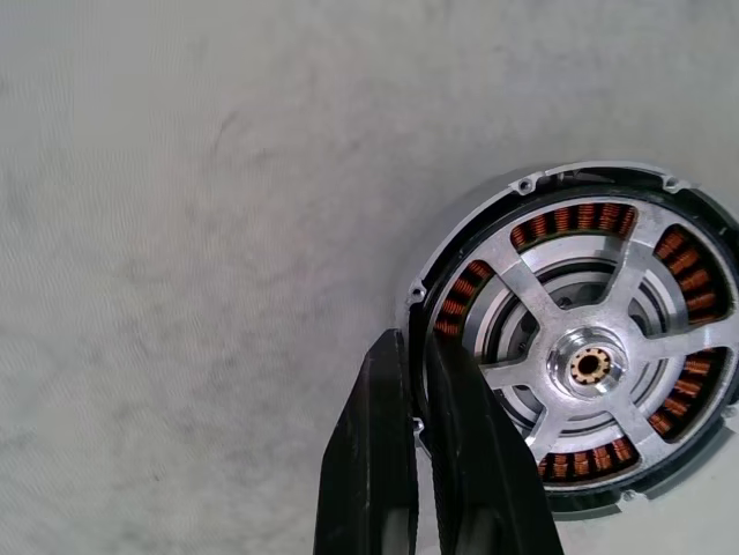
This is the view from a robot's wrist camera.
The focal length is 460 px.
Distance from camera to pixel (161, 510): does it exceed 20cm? nope
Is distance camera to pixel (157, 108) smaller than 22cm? yep
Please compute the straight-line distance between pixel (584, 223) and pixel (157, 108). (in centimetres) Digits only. 11.1
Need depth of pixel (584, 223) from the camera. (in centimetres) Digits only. 9.6
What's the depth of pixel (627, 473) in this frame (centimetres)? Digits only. 10.1
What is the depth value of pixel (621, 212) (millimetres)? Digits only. 96
